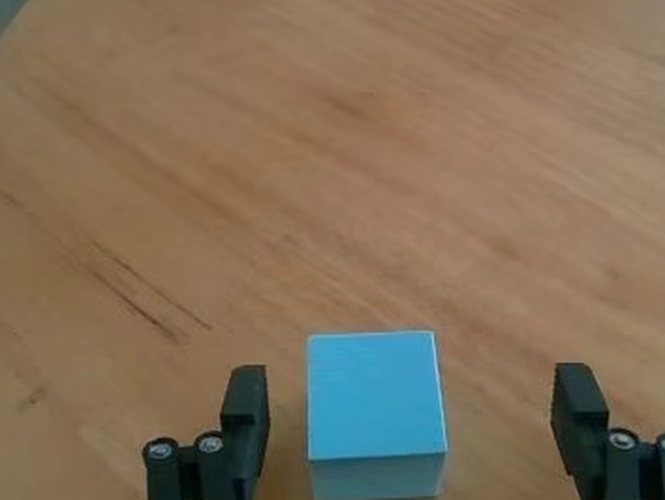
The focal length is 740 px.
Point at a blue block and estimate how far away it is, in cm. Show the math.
Location: (376, 406)
Edge pixels: (373, 332), (379, 499)
Apparent size = √((379 − 373)² + (499 − 332)²) = 167 px
Real size ≈ 4.0 cm
Depth = focal length × real size / apparent size = 740 × 4.0 / 167 = 17.7 cm
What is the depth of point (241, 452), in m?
0.146
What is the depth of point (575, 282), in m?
0.218
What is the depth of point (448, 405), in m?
0.195
